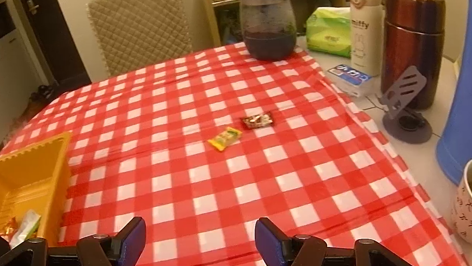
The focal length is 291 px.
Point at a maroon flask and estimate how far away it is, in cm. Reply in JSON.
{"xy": [412, 40], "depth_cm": 34.0}
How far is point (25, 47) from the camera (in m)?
2.731
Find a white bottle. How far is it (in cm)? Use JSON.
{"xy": [364, 25], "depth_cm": 44.1}
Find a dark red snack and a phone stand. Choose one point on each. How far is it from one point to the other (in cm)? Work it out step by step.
Dark red snack: pixel (257, 121), depth ≈ 45.3 cm
Phone stand: pixel (405, 103), depth ≈ 33.4 cm
Gap in the image plane ≈ 20.4 cm
Depth gap = 45.3 - 33.4 = 11.9 cm
Total distance = sqrt(gap in the image plane^2 + depth gap^2) = sqrt(20.4^2 + 11.9^2) = 23.6 cm
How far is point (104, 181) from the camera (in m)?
0.445
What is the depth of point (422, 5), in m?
0.298
